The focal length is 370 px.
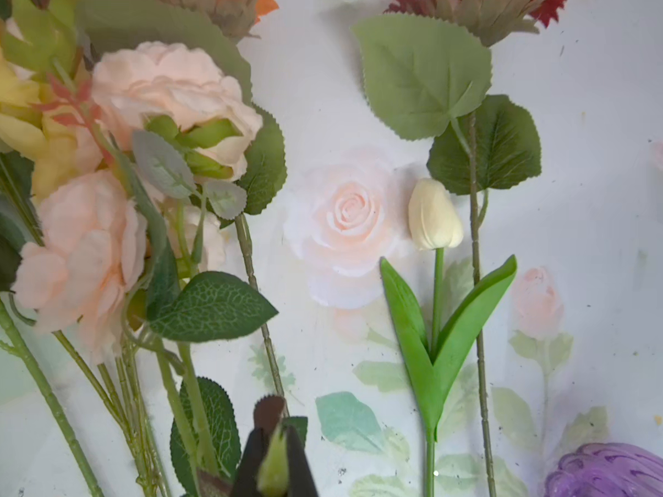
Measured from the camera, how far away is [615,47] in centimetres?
34.7

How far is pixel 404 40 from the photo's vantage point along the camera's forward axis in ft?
0.81

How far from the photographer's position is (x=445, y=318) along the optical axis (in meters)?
0.27

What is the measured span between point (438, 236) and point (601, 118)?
0.20 m

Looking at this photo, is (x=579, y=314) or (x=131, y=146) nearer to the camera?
(x=131, y=146)

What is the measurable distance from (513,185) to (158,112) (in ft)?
0.70

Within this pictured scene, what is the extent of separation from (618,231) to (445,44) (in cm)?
20.3

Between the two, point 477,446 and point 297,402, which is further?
point 477,446

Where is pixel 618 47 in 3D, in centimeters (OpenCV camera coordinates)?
(23.6, -15.8, 34.8)

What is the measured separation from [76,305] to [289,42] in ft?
0.70

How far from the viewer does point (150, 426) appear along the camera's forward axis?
20.3 centimetres

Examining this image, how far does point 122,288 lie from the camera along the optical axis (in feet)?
0.41

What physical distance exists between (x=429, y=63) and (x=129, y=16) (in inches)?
7.13

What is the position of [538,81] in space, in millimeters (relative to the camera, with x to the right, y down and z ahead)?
(160, -124, 319)

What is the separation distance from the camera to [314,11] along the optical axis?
0.26m

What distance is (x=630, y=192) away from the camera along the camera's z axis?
0.34 m

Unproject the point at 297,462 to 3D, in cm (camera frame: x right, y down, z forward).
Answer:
(-0.8, 4.4, 8.1)

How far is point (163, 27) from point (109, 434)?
8.17 inches

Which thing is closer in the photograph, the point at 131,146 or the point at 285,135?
the point at 131,146

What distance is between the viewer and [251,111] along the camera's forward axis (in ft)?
0.53

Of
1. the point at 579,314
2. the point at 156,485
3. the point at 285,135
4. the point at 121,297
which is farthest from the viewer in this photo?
the point at 579,314

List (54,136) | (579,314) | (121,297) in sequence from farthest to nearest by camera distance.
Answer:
1. (579,314)
2. (54,136)
3. (121,297)

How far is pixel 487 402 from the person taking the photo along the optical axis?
0.28 metres
